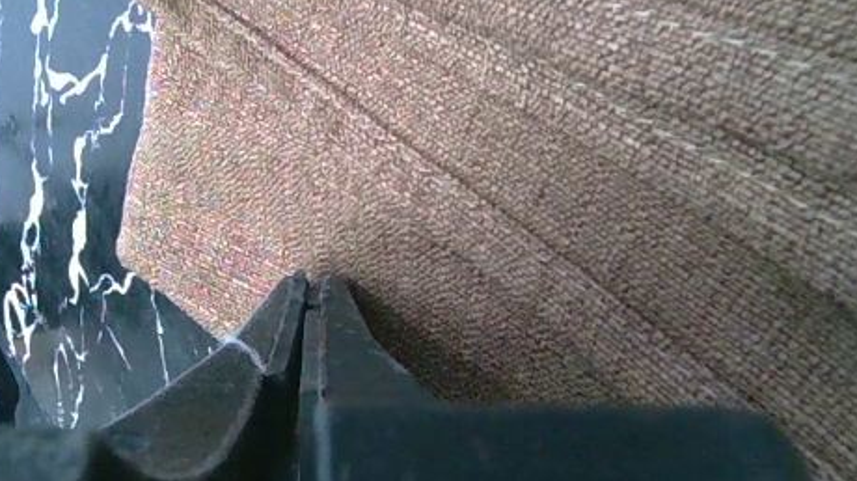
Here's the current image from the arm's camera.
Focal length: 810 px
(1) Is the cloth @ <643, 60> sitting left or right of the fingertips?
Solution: Right for the cloth @ <643, 60>.
